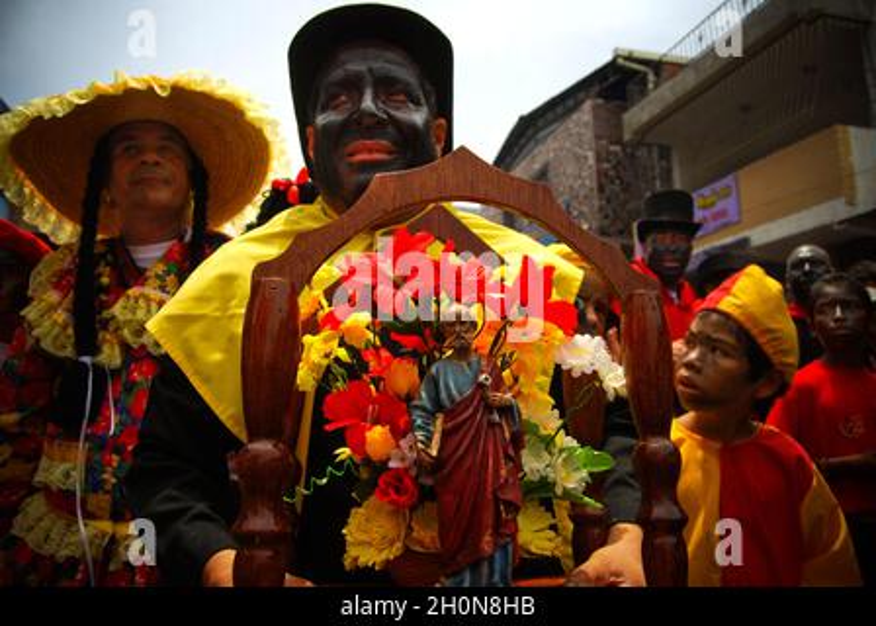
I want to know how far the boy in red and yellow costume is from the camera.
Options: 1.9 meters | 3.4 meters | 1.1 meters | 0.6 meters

1.9 meters

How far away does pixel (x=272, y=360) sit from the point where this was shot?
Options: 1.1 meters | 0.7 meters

1.1 meters

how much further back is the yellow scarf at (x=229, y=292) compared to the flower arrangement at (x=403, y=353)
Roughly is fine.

0.2 meters

